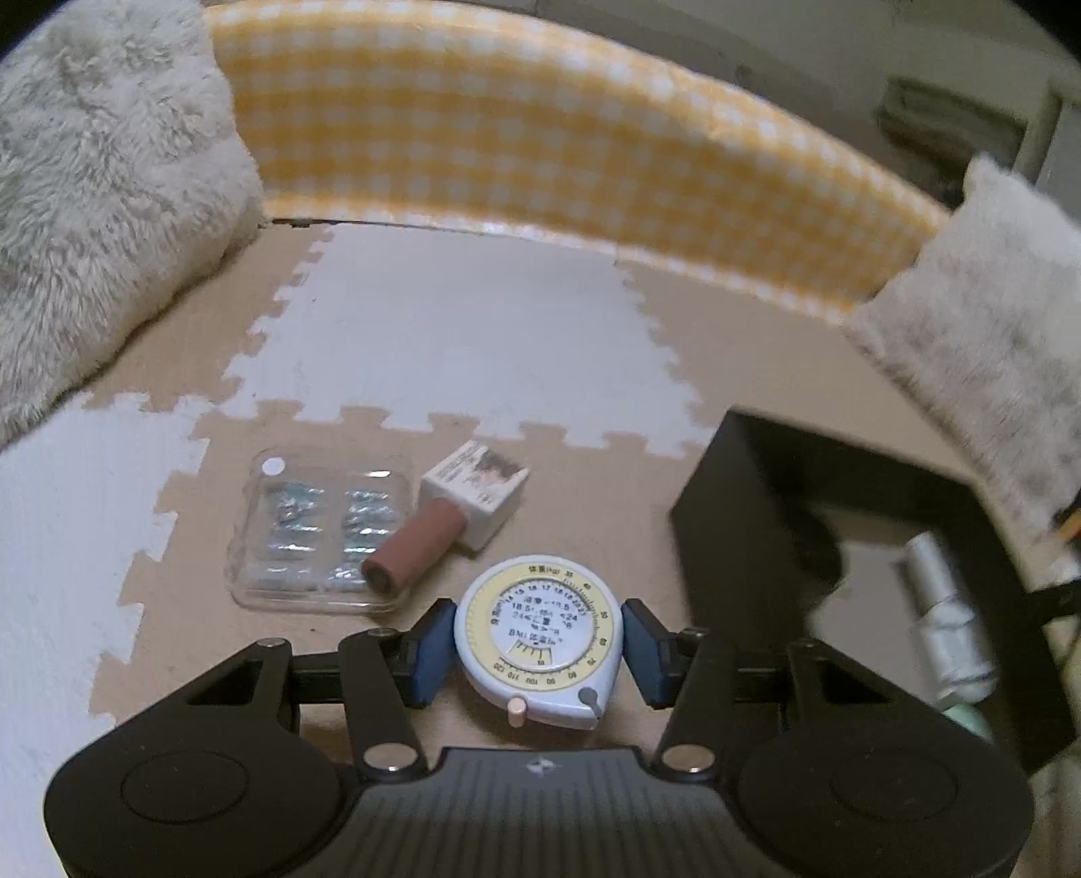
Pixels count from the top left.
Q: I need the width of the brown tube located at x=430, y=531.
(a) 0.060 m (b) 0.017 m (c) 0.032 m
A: b
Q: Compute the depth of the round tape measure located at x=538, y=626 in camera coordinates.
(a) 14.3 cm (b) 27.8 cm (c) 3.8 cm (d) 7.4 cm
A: a
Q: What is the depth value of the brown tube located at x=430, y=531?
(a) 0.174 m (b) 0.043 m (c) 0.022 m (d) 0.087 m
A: a
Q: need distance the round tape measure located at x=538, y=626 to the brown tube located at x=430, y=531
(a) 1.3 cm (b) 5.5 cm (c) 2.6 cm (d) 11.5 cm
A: b
